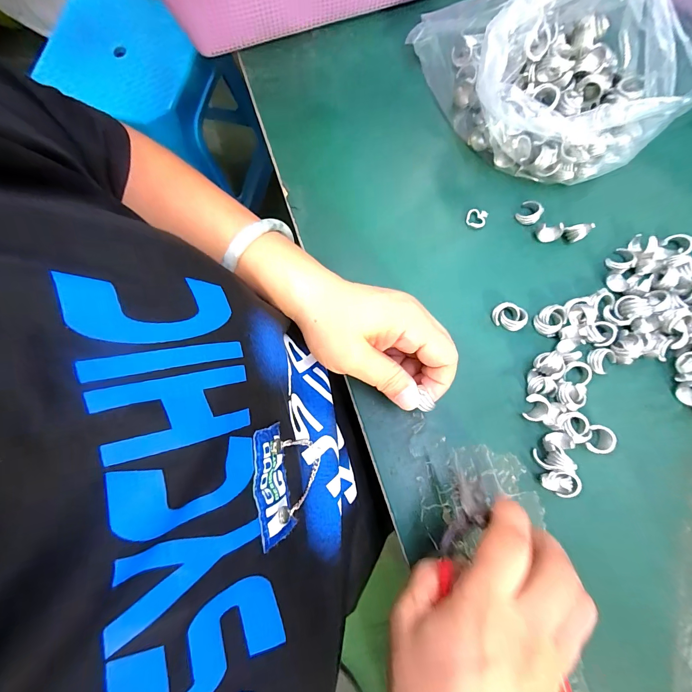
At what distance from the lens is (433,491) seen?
0.249m

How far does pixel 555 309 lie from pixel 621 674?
9.57 inches

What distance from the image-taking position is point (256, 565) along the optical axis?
146mm

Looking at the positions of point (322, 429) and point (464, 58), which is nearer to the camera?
point (322, 429)

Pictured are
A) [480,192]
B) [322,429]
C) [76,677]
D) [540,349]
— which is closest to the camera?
[76,677]

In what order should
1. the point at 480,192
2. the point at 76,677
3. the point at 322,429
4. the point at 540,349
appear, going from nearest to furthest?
the point at 76,677 < the point at 322,429 < the point at 540,349 < the point at 480,192

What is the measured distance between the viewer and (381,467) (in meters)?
0.253

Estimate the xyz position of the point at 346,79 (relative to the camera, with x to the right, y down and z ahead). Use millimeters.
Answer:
(1, -250, 325)

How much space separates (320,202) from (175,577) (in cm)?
27.7

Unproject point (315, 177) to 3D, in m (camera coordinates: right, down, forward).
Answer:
(-0.027, -0.150, 0.308)

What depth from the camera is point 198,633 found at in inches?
4.84

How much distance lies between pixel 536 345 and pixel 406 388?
0.122 metres

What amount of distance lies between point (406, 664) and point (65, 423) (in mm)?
185

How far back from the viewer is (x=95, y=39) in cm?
65.5

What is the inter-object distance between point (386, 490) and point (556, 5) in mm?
381

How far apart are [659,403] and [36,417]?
36.2 centimetres

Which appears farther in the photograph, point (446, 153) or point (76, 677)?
point (446, 153)

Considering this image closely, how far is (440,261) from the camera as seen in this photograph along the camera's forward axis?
0.286 metres

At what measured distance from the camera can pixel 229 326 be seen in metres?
0.153

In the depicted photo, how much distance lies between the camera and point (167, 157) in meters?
0.247

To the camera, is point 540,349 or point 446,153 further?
point 446,153

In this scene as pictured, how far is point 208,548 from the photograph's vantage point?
0.432ft

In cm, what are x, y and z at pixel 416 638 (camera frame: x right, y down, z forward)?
(3.5, 14.6, 17.3)
